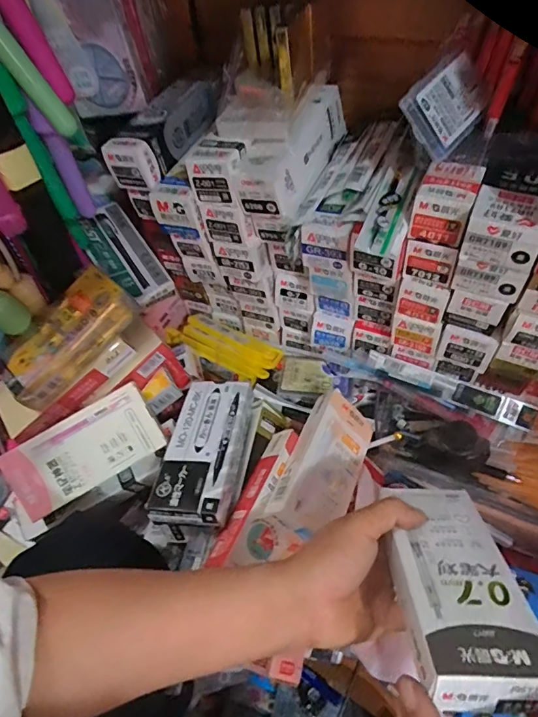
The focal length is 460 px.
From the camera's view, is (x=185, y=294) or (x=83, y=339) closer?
(x=83, y=339)

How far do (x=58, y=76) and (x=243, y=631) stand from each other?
500 mm

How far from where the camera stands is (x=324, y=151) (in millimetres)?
477

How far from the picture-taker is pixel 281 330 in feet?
1.90

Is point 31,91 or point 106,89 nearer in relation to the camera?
point 31,91

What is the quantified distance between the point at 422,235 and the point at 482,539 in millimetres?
244

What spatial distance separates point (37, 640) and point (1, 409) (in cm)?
30.5

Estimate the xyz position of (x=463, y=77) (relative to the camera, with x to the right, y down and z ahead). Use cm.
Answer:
(16.2, -23.3, 38.2)

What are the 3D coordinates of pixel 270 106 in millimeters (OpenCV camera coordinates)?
(1, -229, 419)

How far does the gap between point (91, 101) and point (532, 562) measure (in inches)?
28.05

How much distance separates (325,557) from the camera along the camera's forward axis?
302 mm

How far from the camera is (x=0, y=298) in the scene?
43.8cm

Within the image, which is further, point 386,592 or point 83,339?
point 83,339

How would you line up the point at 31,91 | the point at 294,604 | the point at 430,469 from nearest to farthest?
the point at 294,604
the point at 31,91
the point at 430,469

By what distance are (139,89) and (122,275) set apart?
217 mm

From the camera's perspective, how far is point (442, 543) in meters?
0.32

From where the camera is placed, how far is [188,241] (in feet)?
1.66

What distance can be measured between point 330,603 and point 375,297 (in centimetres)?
29.1

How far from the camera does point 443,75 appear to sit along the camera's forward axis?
360mm

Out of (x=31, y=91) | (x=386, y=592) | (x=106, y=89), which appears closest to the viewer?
(x=386, y=592)

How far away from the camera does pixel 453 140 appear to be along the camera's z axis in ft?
1.21

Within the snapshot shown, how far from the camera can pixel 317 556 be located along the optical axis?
0.999 ft

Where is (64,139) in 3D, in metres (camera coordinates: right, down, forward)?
(-0.197, -0.212, 0.445)
